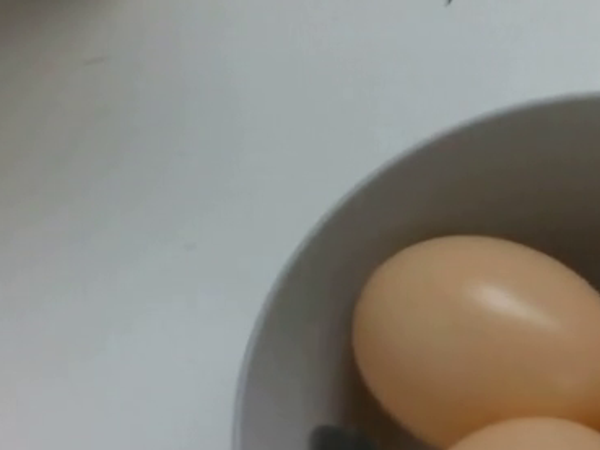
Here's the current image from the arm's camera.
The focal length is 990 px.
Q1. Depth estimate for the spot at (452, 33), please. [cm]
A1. 28.8 cm.

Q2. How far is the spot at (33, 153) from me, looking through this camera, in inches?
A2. 12.7 in.

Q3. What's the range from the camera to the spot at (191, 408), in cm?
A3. 25.8 cm.

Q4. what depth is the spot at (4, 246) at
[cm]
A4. 30.9 cm.

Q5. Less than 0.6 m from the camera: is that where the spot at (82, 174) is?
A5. Yes.

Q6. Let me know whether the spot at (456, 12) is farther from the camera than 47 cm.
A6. No.

